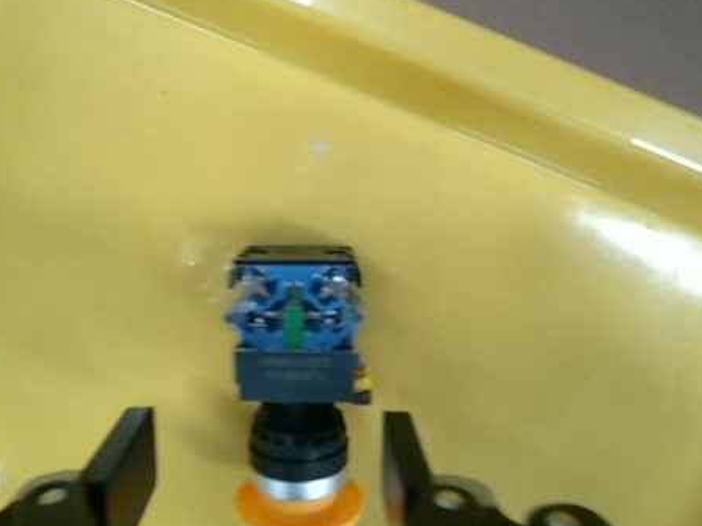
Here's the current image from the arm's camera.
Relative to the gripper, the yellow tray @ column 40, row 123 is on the left.
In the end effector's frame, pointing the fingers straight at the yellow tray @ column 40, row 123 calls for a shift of 7.2 centimeters left and 8.6 centimeters up.
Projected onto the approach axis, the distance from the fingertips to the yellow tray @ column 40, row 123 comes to 3.3 centimeters.
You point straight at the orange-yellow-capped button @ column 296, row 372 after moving 0.7 centimeters right and 1.7 centimeters up.
